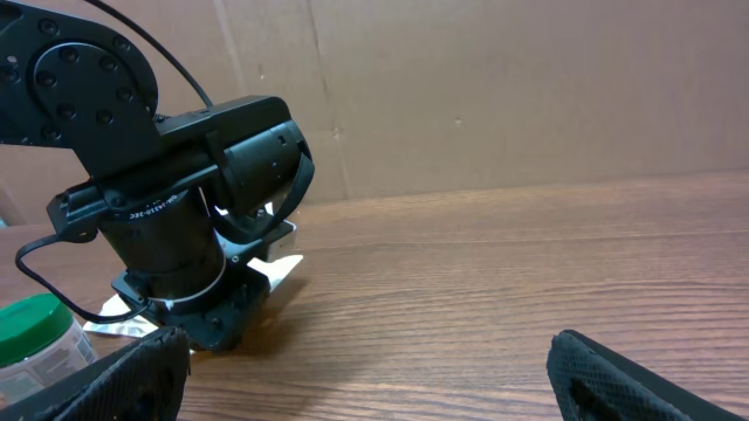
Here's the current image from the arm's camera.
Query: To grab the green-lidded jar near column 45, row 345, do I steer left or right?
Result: Left!
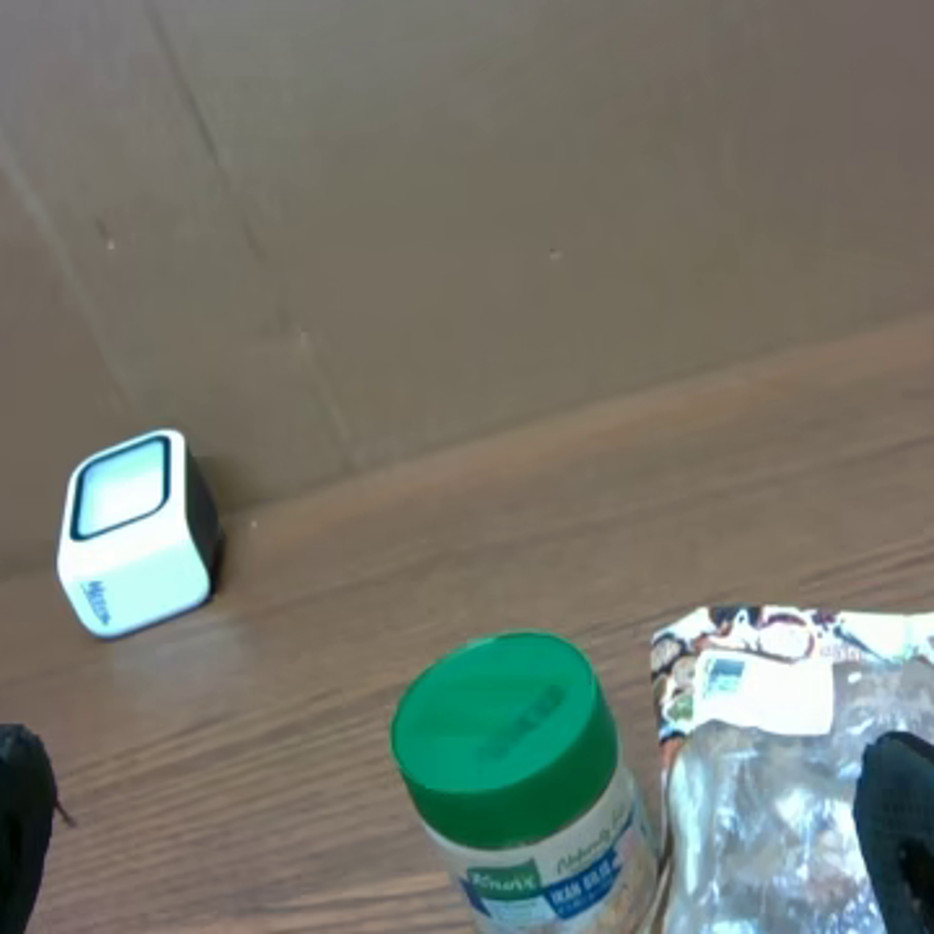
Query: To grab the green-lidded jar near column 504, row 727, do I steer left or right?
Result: Right!
